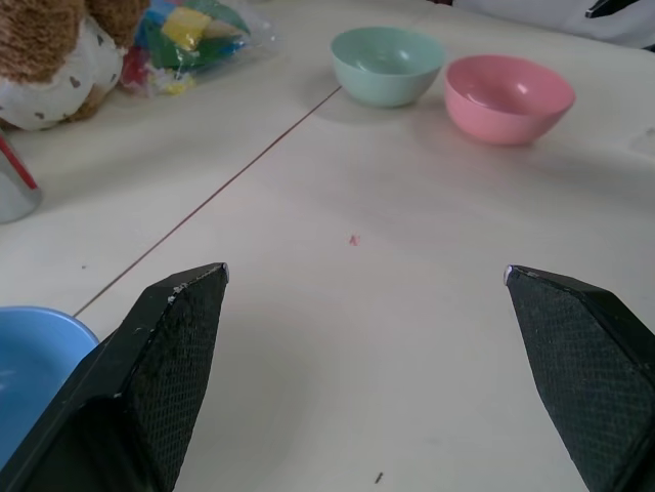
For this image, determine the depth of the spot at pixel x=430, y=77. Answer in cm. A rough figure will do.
That's 40 cm.
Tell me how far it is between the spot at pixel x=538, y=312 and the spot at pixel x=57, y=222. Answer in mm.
About 338 mm, straight-line.
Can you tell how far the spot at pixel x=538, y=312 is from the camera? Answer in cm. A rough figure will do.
The camera is 9 cm from the spot at pixel x=538, y=312.
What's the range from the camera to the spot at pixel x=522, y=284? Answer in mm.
The depth is 95 mm.
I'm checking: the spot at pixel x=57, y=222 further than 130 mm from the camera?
Yes
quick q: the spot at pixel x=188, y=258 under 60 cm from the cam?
Yes
